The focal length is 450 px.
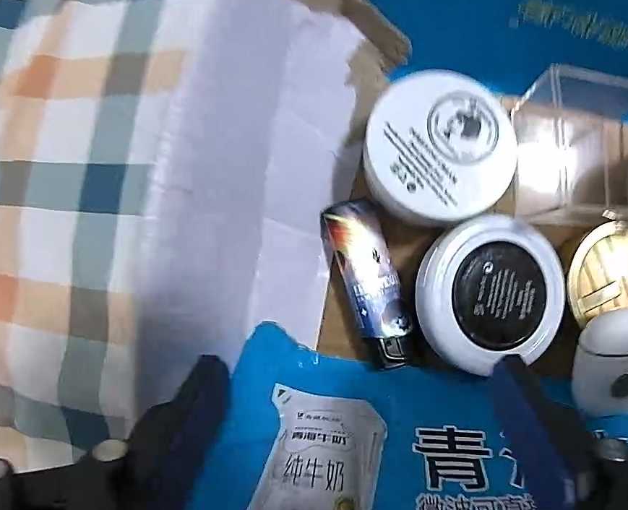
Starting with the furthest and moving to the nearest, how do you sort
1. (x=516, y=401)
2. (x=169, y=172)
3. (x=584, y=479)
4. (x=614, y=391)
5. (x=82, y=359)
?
(x=82, y=359)
(x=614, y=391)
(x=169, y=172)
(x=516, y=401)
(x=584, y=479)

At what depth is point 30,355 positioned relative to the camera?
0.223 meters

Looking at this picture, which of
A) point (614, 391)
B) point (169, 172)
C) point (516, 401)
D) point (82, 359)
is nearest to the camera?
point (516, 401)

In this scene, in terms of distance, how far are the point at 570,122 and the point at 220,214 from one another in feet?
0.639

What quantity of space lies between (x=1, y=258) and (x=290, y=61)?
0.703 feet

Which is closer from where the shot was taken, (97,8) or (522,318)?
(522,318)

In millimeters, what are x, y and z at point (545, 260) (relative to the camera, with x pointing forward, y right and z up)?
(181, 105, -3)

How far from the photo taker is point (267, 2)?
148 mm

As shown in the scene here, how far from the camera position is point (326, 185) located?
0.206m

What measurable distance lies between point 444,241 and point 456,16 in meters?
0.108

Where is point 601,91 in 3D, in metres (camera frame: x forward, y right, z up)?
(0.175, 0.141, 0.081)

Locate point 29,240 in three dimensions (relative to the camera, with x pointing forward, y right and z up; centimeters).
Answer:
(23.1, -17.4, 0.7)

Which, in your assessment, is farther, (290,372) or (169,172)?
(290,372)

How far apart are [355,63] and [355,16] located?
2.4 cm

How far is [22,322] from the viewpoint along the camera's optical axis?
8.89 inches

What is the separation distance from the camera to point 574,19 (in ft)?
0.531

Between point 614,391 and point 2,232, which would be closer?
point 614,391

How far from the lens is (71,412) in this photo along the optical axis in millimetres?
218

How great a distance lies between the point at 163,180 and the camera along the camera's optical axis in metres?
0.117

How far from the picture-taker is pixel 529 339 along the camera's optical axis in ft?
0.585

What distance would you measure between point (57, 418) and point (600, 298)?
0.298m

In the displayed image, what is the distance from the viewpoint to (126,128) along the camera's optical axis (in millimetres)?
233

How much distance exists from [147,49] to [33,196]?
114 mm
